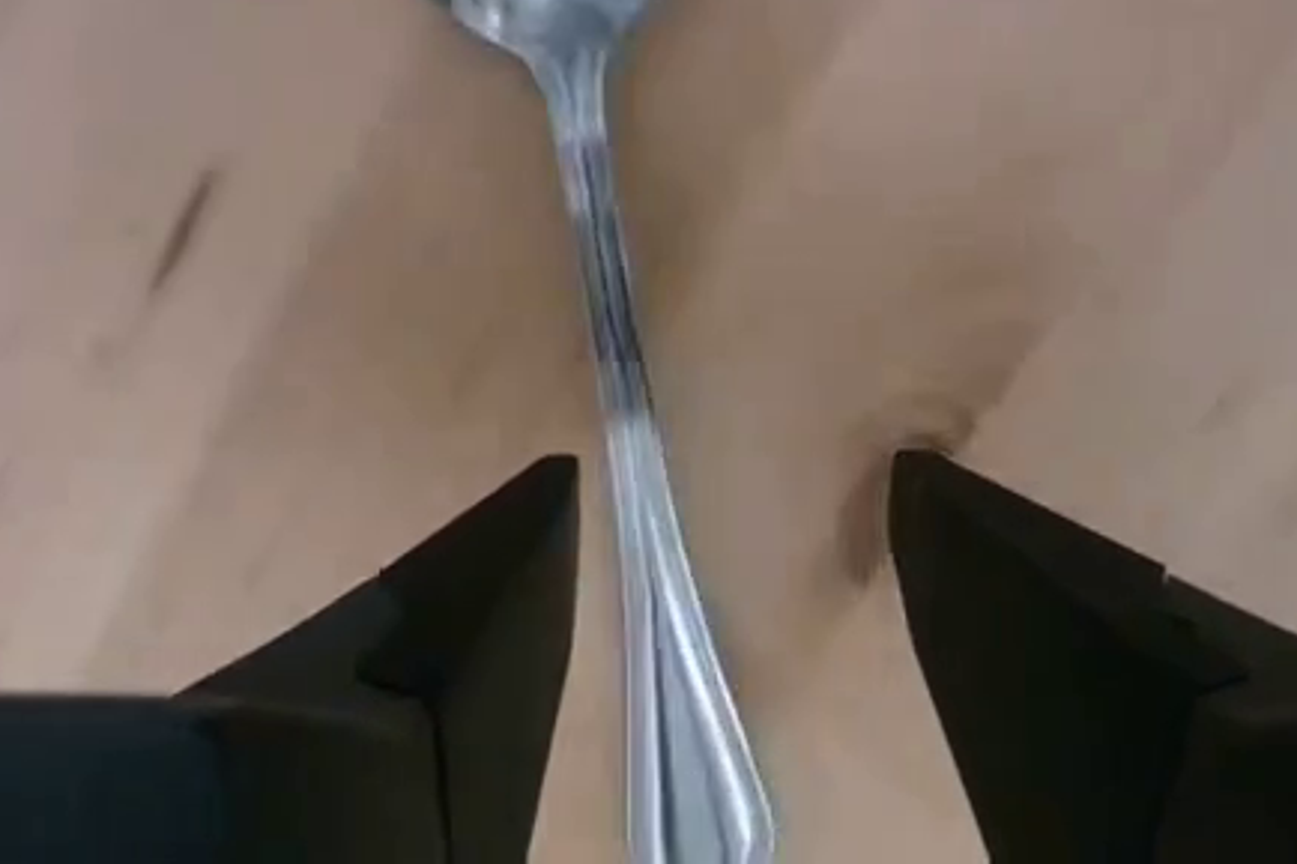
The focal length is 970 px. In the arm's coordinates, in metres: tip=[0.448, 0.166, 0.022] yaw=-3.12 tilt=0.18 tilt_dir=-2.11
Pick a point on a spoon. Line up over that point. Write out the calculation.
Spoon: pixel (587, 180)
Where the gripper would land: (718, 460)
Gap right in the picture: about -0.016 m
Gap up in the picture: about 0.035 m
Picture right, in the arm's axes = (cos(yaw), sin(yaw)) = (cos(-3.12), sin(-3.12)) = (-1.000, -0.022)
Picture up, in the arm's axes = (-sin(yaw), cos(yaw)) = (0.022, -1.000)
Move = gap right * picture right + gap up * picture up = -0.016 * (-1.000, -0.022) + 0.035 * (0.022, -1.000) = (0.017, -0.035) m
New position = tip + move = (0.448, 0.166) + (0.017, -0.035) = (0.465, 0.131) m
Length of the move = sqrt(0.017^2 + (-0.035)^2) = 0.039 m
Already lined up (within 0.02 m)? 0.039 >= 0.02, so no
